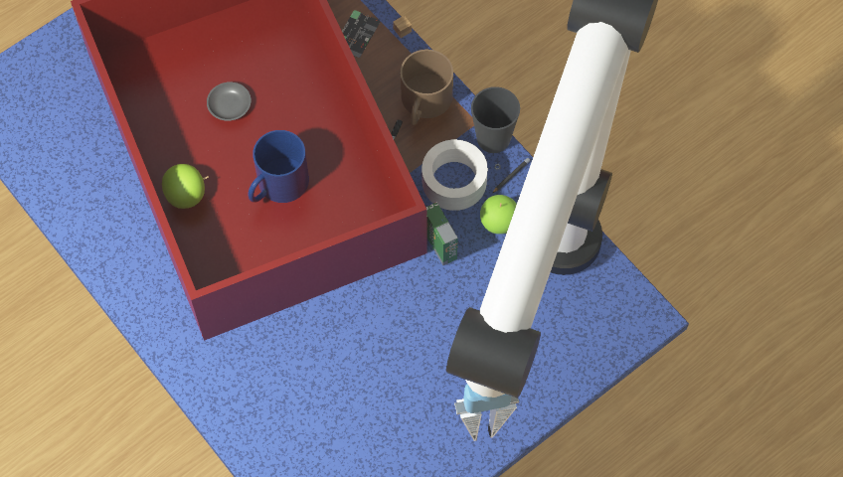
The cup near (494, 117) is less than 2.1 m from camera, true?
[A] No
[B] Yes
A
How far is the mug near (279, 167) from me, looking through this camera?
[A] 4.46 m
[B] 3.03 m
B
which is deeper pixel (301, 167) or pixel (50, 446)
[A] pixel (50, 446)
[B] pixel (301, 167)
A
